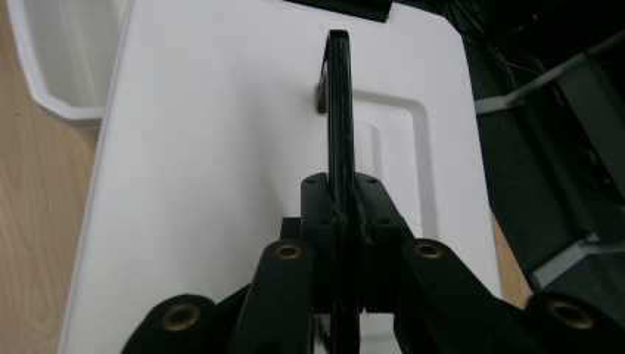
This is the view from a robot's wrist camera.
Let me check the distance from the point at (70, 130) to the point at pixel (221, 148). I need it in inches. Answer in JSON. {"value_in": 7.8}
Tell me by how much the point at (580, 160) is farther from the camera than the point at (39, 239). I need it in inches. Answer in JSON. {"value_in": 54.5}
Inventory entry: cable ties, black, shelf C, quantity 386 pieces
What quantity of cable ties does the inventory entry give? 386 pieces
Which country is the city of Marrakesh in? Morocco
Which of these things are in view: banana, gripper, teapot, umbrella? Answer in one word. Gripper
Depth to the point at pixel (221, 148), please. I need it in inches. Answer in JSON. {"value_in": 6.6}
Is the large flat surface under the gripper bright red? No, the surface is white.
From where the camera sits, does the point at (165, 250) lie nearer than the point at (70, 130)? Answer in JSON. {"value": true}
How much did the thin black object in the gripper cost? Can't tell from the photo.
